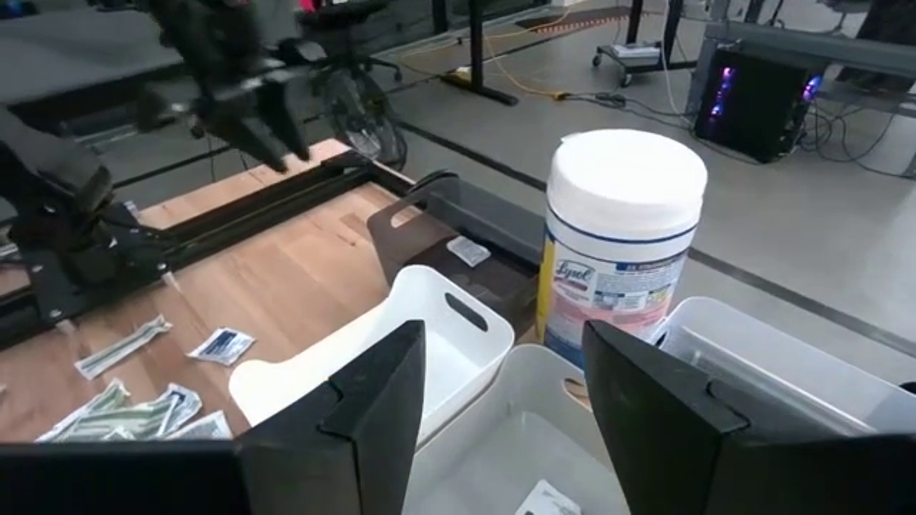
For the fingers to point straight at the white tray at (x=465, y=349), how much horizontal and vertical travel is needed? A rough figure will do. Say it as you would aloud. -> left one centimetre, then down nineteen centimetres
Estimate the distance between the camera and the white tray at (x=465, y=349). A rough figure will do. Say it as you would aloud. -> forty-five centimetres
